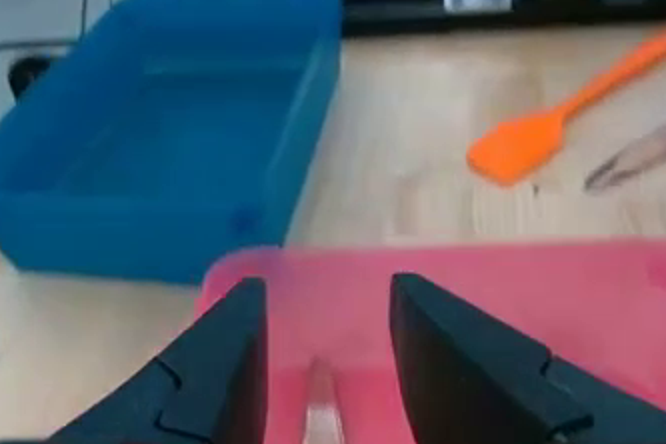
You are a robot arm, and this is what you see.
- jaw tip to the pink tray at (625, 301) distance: 0.200 m
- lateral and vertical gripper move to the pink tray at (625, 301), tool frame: 0.133 m right and 0.075 m down
